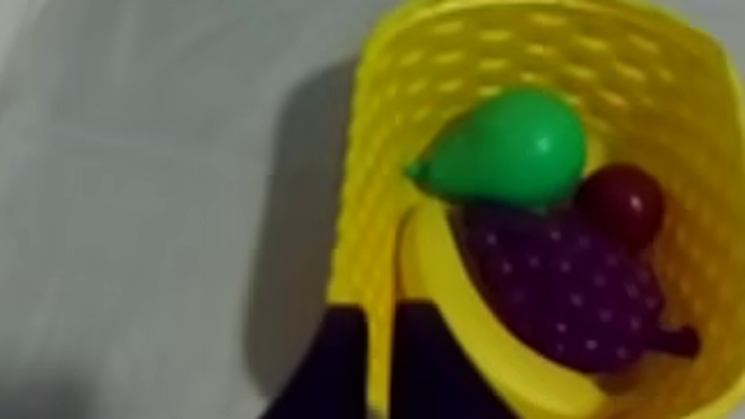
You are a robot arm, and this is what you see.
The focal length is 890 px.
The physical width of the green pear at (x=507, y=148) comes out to 8 centimeters.
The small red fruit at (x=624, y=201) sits 45 centimeters from the camera.
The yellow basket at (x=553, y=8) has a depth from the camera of 47 centimeters.
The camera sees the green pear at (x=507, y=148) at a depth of 47 centimeters.
